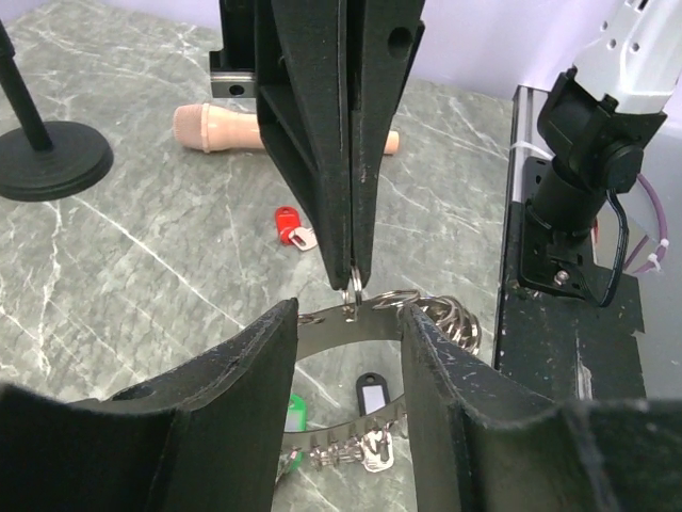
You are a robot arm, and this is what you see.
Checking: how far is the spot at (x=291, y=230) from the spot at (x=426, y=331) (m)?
0.319 meters
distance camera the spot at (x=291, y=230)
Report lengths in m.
0.421 meters
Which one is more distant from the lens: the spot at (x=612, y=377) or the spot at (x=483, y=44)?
the spot at (x=483, y=44)
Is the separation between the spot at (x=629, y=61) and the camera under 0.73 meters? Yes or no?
yes
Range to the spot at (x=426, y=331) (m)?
0.112 meters
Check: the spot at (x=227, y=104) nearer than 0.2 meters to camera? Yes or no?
no
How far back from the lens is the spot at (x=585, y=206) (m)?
0.408 meters
